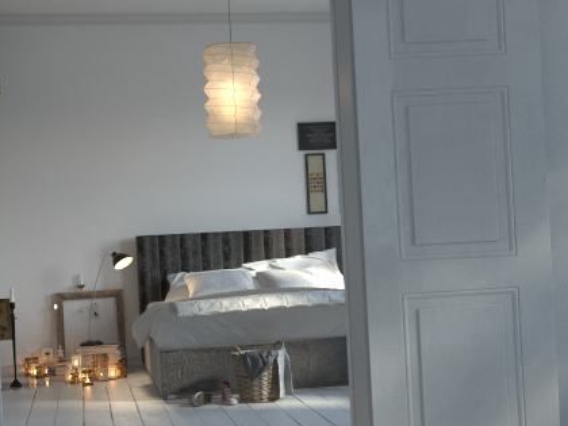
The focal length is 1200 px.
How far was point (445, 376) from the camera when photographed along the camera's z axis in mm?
4211

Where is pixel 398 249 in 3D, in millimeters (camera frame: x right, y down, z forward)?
(405, 129, 4217)

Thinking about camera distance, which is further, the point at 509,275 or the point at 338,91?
the point at 338,91

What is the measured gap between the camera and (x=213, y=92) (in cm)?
695

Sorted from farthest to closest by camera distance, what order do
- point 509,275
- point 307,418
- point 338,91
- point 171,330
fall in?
point 171,330, point 307,418, point 338,91, point 509,275

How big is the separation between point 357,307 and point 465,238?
48cm

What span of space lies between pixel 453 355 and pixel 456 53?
107cm

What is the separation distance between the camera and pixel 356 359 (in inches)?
175

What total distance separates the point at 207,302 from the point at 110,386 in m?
1.25

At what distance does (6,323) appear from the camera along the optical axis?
9.12 m

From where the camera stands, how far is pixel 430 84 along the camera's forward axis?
4229 millimetres

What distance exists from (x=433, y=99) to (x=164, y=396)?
4.06 meters

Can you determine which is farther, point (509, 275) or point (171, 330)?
point (171, 330)

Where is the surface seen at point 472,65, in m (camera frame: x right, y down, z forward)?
(0.67, -0.52, 4.23)

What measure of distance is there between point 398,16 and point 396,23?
0.02 meters

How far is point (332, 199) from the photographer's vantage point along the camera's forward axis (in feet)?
32.8

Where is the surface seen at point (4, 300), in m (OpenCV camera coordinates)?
(-2.08, 0.66, 9.13)

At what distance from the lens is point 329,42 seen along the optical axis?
32.9 ft

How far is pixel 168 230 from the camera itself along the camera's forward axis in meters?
9.76

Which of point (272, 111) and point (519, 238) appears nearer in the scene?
point (519, 238)

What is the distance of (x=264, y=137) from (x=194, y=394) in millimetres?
2809

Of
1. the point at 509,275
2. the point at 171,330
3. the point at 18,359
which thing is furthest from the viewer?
the point at 18,359

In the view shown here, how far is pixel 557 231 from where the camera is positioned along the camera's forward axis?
174 inches
